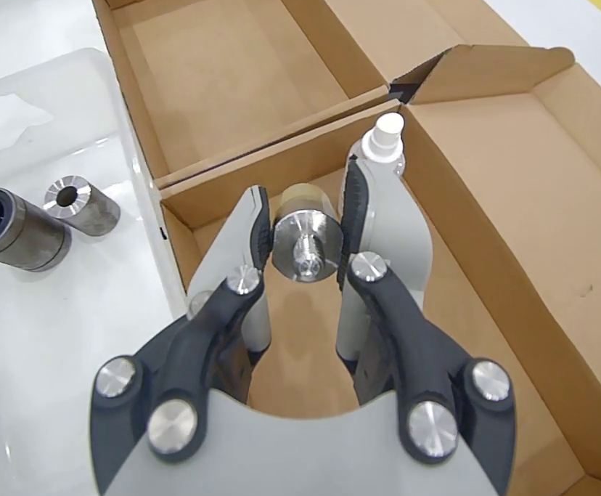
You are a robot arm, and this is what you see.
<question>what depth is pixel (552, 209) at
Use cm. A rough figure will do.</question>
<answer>About 27 cm</answer>
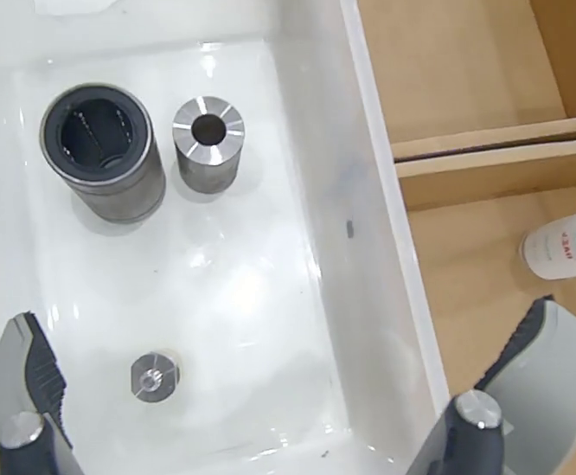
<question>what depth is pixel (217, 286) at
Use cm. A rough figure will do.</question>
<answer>About 26 cm</answer>
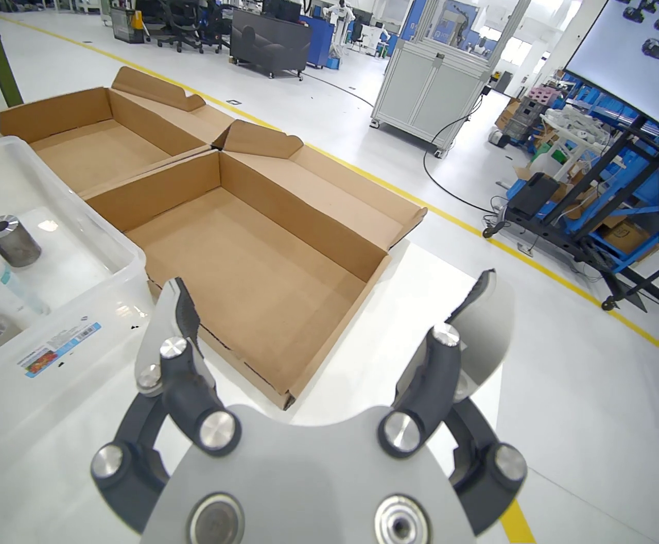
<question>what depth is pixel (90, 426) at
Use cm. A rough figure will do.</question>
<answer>About 20 cm</answer>
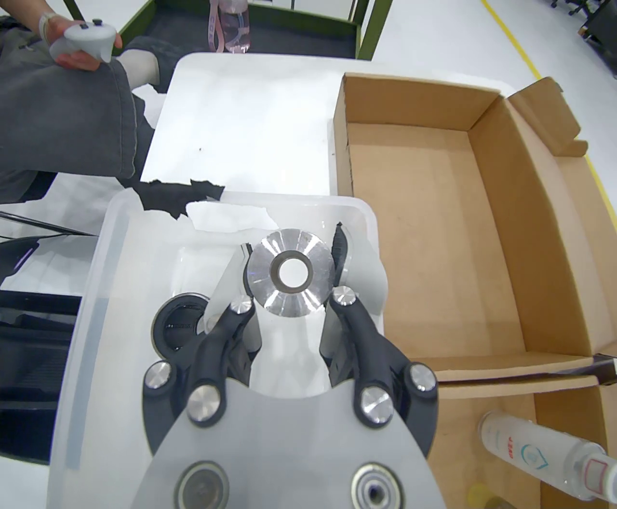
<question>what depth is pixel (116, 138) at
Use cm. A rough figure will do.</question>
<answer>About 37 cm</answer>
